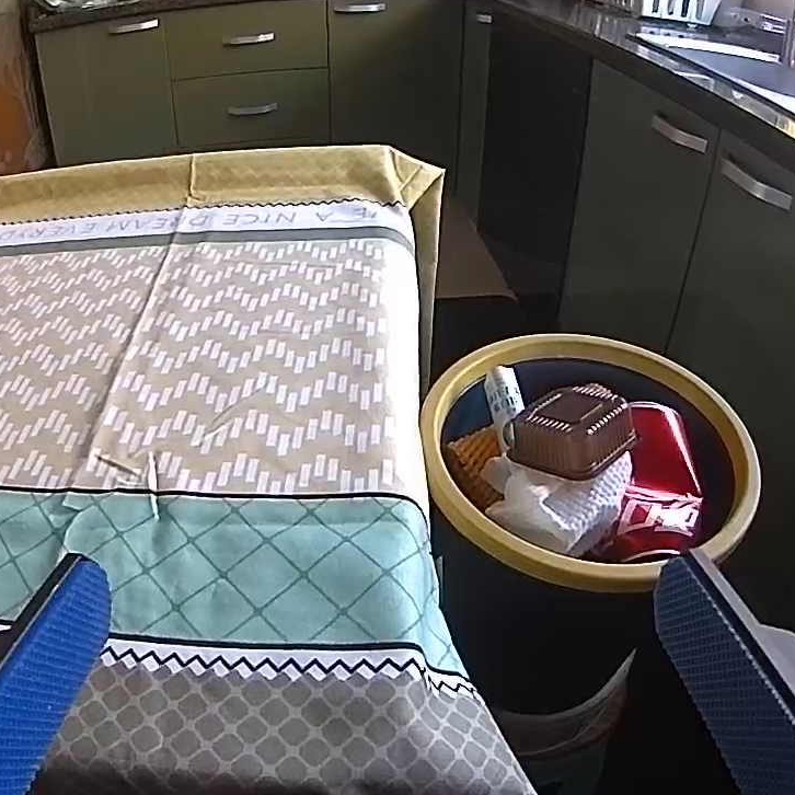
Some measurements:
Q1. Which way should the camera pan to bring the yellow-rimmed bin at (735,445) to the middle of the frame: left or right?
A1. right

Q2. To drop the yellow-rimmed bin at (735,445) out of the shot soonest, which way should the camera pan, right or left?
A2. left

